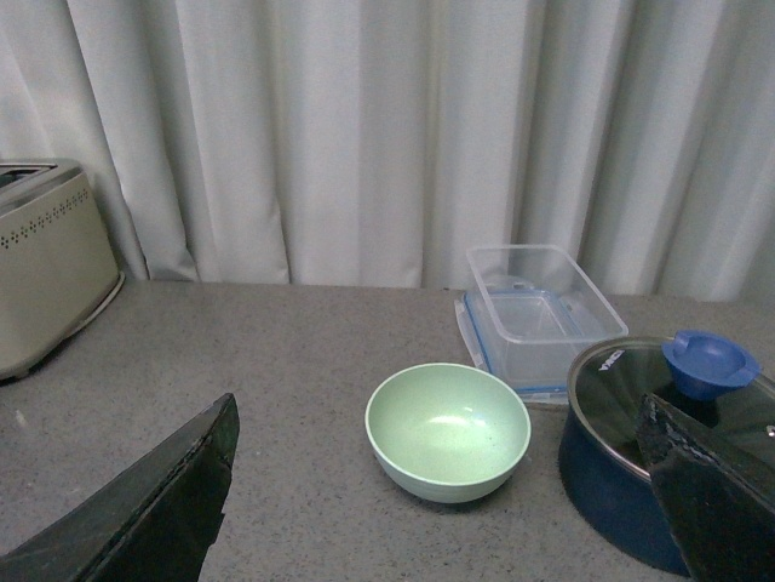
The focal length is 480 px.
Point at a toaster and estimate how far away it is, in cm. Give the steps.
Position in the image: (61, 275)
Edge pixels: (61, 160), (61, 341)
Apparent size = 341 - 160 = 181 px
Physical size ~ 21.9 cm
Depth = focal length * physical size / apparent size = 480 * 21.9 / 181 = 58.1 cm
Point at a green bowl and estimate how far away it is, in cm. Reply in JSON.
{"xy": [448, 427], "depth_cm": 44.4}
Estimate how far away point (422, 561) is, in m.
0.35
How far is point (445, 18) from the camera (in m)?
0.53
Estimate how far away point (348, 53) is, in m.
0.53
